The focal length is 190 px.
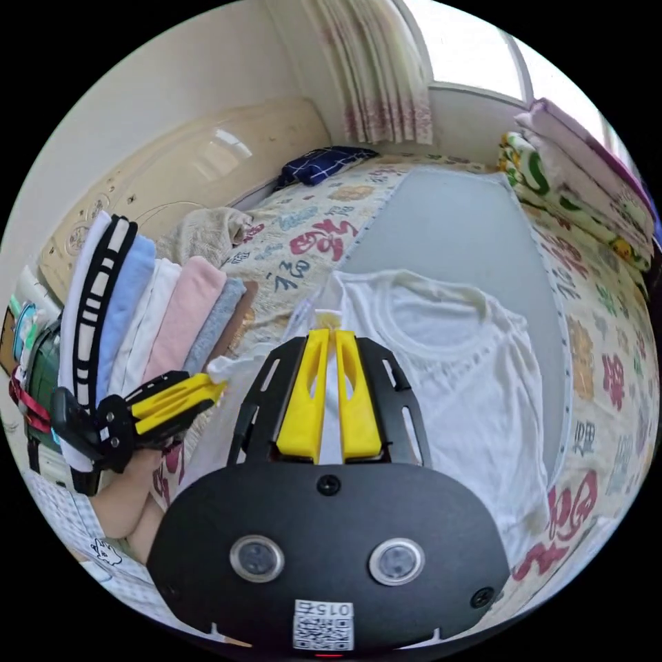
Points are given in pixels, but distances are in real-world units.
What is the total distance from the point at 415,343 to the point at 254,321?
1.105ft

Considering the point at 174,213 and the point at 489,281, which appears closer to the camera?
the point at 489,281

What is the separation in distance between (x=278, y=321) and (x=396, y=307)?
0.24 m

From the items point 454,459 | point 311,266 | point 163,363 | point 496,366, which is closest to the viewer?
point 454,459

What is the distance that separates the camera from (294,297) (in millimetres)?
428

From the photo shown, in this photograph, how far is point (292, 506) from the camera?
1.54 inches

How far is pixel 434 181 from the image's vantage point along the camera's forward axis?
1.941ft

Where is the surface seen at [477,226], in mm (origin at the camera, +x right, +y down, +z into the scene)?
(405, -299, 386)

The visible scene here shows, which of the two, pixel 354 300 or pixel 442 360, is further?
pixel 354 300

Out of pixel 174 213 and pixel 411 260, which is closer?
pixel 411 260

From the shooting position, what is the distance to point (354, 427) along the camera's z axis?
0.07 metres

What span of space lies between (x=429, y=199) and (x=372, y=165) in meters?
0.69

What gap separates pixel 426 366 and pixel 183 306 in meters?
0.42

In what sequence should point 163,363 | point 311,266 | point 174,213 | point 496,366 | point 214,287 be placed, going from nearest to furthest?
point 496,366 < point 163,363 < point 214,287 < point 311,266 < point 174,213

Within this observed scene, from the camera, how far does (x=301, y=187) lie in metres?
0.84

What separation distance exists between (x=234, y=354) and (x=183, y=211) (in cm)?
86.4

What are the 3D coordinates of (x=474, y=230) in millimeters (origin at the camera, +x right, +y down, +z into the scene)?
(381, -277, 380)

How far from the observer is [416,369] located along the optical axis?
25.7 cm

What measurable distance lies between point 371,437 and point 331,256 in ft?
1.52

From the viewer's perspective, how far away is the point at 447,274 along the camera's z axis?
0.33 metres

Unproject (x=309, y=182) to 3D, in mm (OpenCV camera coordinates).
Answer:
(-93, -789, 814)

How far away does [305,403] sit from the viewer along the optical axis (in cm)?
7.4

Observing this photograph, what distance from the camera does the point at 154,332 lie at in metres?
0.26
